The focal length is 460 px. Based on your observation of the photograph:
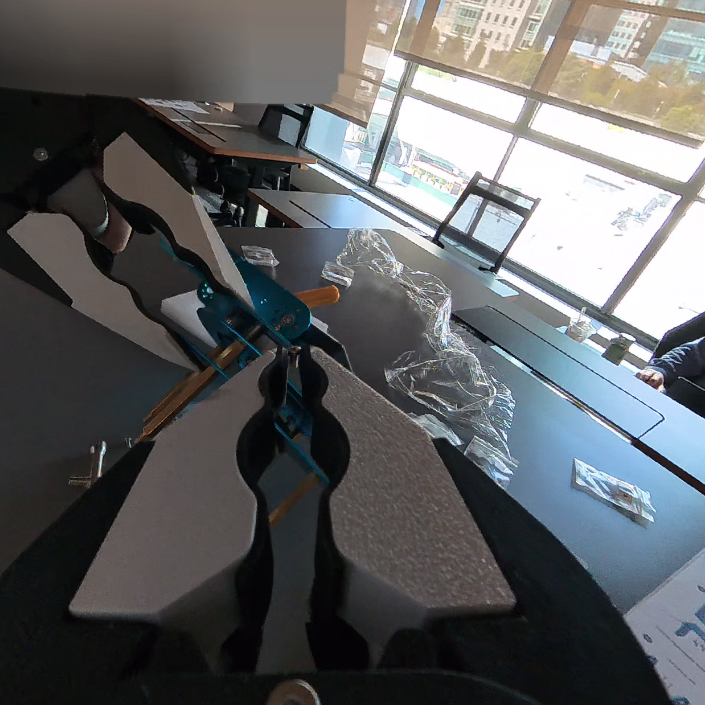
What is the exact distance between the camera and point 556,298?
3.67 meters

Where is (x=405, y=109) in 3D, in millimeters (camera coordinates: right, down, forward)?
(424, -2135, 4363)

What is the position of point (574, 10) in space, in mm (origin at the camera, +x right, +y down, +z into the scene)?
(1388, -2181, 3351)

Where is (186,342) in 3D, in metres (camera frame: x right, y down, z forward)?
(-0.078, -0.004, 0.207)

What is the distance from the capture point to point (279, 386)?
0.12 m

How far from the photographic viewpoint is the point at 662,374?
1.86 m

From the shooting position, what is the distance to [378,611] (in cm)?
6.6

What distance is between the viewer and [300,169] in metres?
4.96

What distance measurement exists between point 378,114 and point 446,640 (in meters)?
5.02

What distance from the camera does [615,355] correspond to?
1.71 metres

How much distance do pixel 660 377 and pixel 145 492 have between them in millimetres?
2011

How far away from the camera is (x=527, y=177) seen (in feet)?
12.24

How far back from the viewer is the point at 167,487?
0.08m

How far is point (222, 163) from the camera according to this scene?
2.72 metres

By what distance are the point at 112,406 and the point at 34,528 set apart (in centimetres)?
10.3
